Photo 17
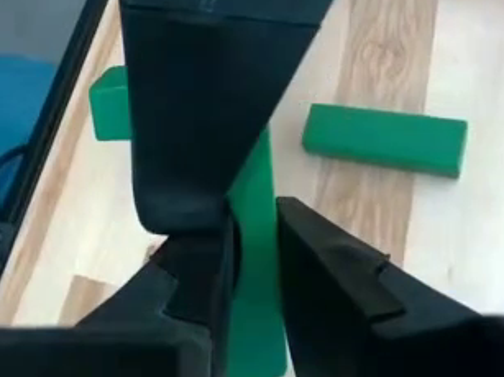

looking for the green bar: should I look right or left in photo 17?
Right

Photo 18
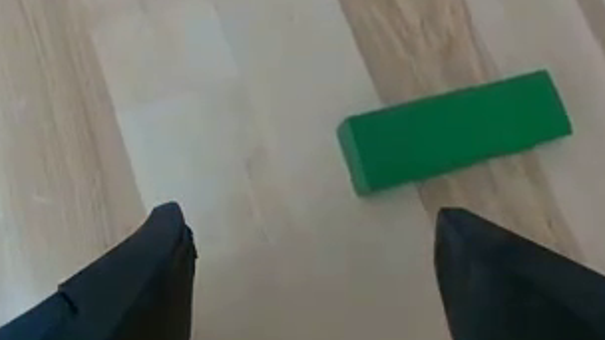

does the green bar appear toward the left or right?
Right

